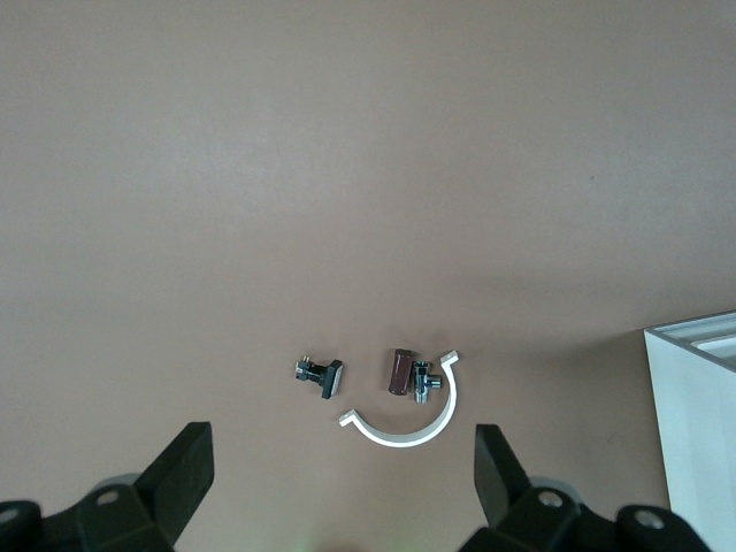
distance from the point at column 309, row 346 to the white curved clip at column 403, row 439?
about 19.6cm
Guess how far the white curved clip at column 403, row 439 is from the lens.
about 66.3cm
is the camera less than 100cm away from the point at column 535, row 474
yes
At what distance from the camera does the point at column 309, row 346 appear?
about 66.0cm
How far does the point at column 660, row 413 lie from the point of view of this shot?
about 62.6cm
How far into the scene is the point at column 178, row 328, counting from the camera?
about 66.4cm
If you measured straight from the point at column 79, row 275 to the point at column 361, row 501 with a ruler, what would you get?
about 54.9cm
